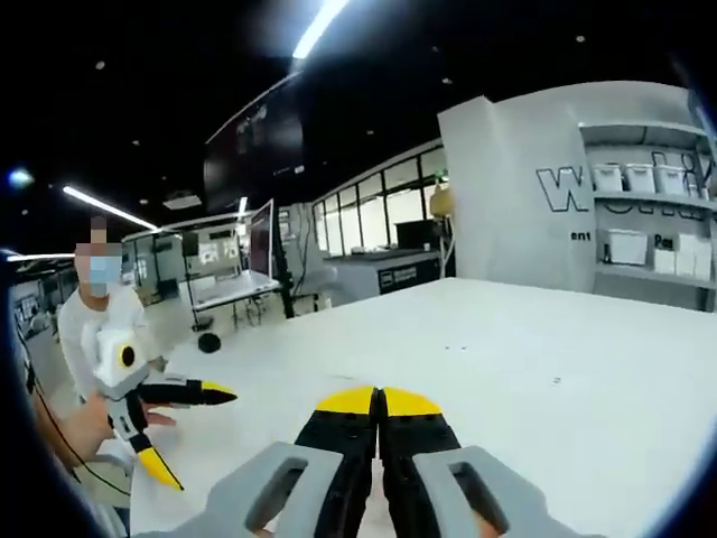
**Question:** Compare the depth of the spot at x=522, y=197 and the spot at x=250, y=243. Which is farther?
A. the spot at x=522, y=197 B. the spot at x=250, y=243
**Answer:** A. the spot at x=522, y=197

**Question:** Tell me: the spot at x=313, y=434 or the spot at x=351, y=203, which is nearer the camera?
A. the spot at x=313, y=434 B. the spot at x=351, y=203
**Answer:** A. the spot at x=313, y=434

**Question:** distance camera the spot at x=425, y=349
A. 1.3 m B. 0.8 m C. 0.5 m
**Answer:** C. 0.5 m

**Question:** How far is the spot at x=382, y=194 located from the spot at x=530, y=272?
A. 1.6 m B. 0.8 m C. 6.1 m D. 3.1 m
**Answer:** D. 3.1 m

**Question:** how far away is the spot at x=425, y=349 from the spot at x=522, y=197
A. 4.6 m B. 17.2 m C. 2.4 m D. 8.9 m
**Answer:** C. 2.4 m

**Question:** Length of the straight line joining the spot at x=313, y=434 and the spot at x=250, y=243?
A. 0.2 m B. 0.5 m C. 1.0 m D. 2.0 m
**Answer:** C. 1.0 m

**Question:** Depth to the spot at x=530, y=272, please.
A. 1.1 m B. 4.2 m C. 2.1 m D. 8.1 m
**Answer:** C. 2.1 m

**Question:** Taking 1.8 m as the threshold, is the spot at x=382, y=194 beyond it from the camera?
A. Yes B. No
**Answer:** A. Yes

